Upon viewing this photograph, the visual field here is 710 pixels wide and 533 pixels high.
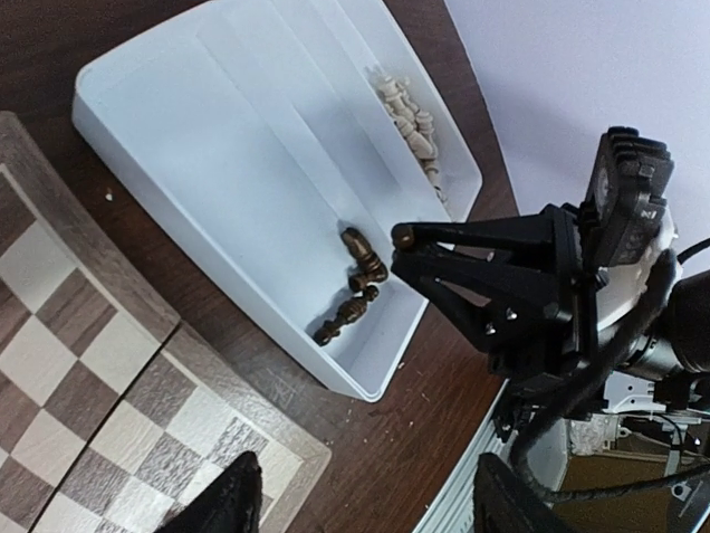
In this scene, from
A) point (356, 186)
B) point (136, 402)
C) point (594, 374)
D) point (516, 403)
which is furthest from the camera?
point (516, 403)

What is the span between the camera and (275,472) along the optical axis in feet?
0.687

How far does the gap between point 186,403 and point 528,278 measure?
0.596 feet

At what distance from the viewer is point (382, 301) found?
0.316 metres

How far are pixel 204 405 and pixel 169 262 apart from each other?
8.3 centimetres

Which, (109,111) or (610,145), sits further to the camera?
(109,111)

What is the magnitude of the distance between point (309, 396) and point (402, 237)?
0.486ft

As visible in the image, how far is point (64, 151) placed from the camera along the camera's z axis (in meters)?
0.155

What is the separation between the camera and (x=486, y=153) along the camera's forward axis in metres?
0.496

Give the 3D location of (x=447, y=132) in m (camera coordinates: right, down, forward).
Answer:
(0.094, -0.138, 0.362)

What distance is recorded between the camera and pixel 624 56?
1.271 ft

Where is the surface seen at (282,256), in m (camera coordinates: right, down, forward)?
(-0.049, -0.007, 0.251)

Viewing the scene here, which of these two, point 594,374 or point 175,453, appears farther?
point 175,453

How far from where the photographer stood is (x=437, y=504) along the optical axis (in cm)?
37.1

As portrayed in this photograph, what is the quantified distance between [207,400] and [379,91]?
296mm

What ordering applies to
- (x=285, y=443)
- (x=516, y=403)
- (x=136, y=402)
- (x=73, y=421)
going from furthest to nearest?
1. (x=516, y=403)
2. (x=285, y=443)
3. (x=136, y=402)
4. (x=73, y=421)

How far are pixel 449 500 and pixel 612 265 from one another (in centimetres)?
38.7

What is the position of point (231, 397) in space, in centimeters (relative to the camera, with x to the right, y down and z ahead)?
(-6.9, 7.3, 19.4)

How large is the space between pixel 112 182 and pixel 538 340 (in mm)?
240

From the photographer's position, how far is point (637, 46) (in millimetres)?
366

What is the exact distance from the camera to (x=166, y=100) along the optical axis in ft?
0.639

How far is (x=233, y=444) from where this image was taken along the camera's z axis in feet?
0.630

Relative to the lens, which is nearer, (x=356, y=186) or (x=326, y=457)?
(x=326, y=457)
